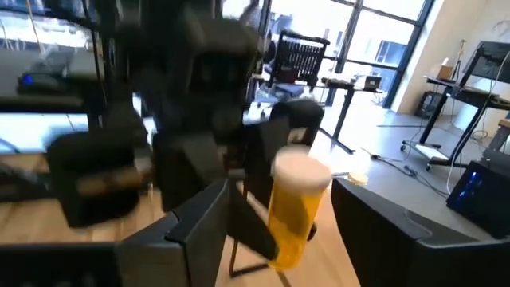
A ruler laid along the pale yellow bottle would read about 6.4 centimetres.
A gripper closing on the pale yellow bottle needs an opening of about 2.2 centimetres.
